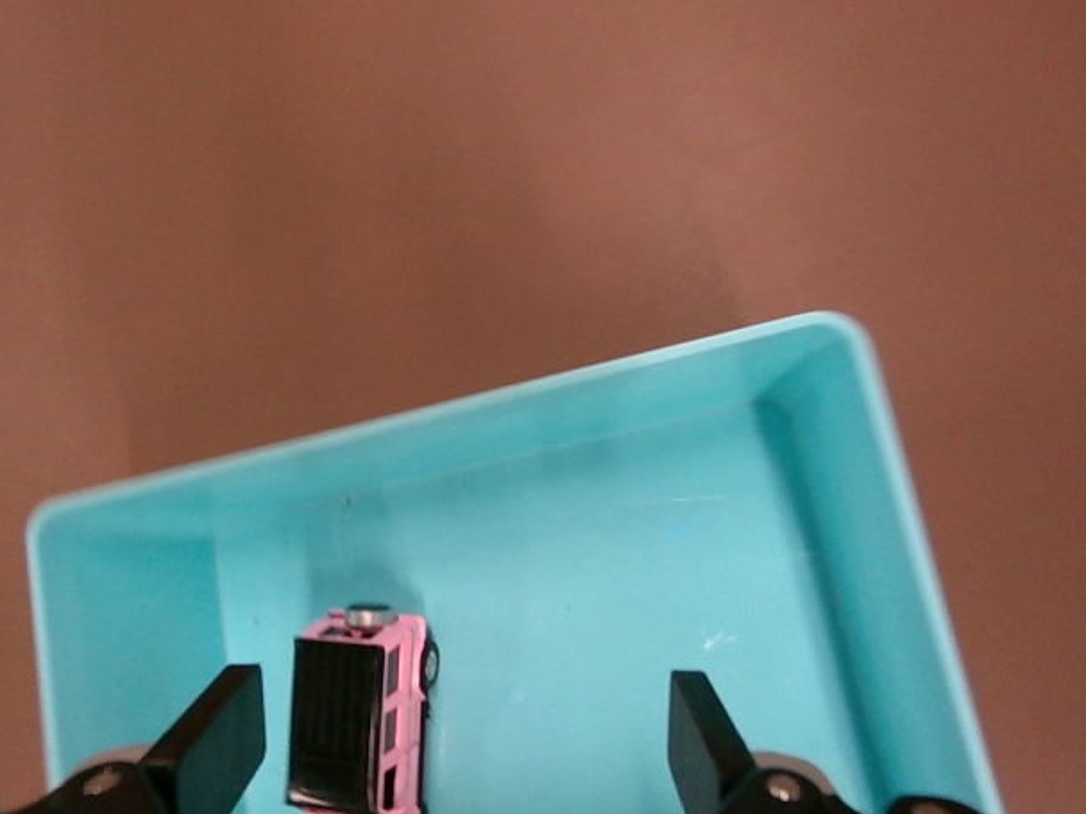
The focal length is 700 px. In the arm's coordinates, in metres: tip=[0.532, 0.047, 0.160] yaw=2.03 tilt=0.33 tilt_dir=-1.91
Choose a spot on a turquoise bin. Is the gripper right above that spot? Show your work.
Turquoise bin: at (598, 528)
Going straight down, the gripper lands at: (573, 602)
Error right in the image ≈ 0.012 m
Error up in the image ≈ 0.033 m
Image right, in the arm's axes = (cos(yaw), sin(yaw)) = (cos(2.03), sin(2.03)) = (-0.443, 0.896)
Image up, in the arm's axes = (-sin(yaw), cos(yaw)) = (-0.896, -0.443)
Move = error right × image right + error up × image up = 0.012 × (-0.443, 0.896) + 0.033 × (-0.896, -0.443) = (-0.035, -0.004) m
New position = tip + move = (0.532, 0.047) + (-0.035, -0.004) = (0.497, 0.043) m
Length of the move = √((-0.035)² + (-0.004)²) = 0.035 m
Lined up (within 0.02 m)? 0.035 ≥ 0.02, so no
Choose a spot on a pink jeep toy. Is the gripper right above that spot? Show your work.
Pink jeep toy: at (367, 657)
Going straight down, the gripper lands at: (573, 602)
Error right in the image ≈ -0.076 m
Error up in the image ≈ -0.017 m
Image right, in the arm's axes = (cos(yaw), sin(yaw)) = (cos(2.03), sin(2.03)) = (-0.443, 0.896)
Image up, in the arm's axes = (-sin(yaw), cos(yaw)) = (-0.896, -0.443)
Move = error right × image right + error up × image up = -0.076 × (-0.443, 0.896) + (-0.017) × (-0.896, -0.443) = (0.049, -0.061) m
New position = tip + move = (0.532, 0.047) + (0.049, -0.061) = (0.581, -0.014) m
Length of the move = √(0.049² + (-0.061)²) = 0.078 m
Lined up (within 0.02 m)? 0.078 ≥ 0.02, so no
